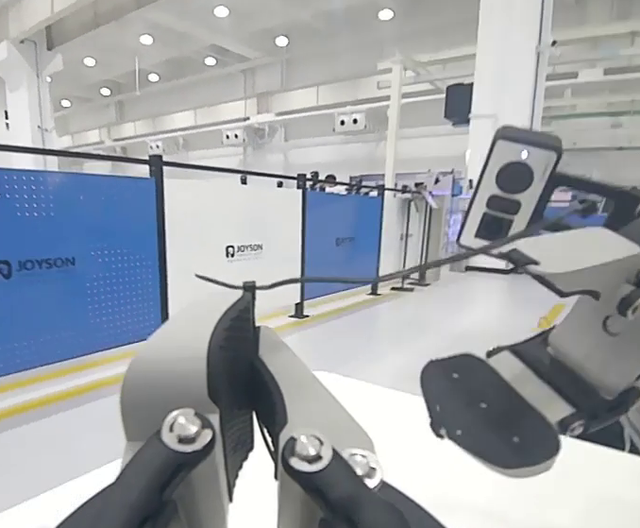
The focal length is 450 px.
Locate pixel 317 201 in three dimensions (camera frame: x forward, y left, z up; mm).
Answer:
(3882, 22, 508)

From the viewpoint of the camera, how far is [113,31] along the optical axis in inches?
210.80

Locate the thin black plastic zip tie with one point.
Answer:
(262, 287)

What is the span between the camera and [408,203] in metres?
5.067

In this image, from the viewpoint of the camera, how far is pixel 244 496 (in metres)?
0.427

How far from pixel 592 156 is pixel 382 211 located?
2357 millimetres

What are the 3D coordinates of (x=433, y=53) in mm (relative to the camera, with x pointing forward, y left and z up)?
(5309, -1174, 2209)

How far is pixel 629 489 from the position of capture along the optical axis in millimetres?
491

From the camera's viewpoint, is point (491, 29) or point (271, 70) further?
point (271, 70)

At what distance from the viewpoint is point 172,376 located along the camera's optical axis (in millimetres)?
98

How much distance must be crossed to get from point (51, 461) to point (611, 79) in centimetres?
592.3

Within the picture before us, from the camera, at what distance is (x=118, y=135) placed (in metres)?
5.680

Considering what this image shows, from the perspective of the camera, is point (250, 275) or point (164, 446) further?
point (250, 275)

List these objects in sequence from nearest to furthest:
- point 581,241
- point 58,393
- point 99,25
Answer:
point 581,241 < point 58,393 < point 99,25

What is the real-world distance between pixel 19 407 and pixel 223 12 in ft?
15.848

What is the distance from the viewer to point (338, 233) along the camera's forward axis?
4.136m

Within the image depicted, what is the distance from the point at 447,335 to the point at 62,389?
2.506 meters

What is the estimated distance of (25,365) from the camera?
6.341ft
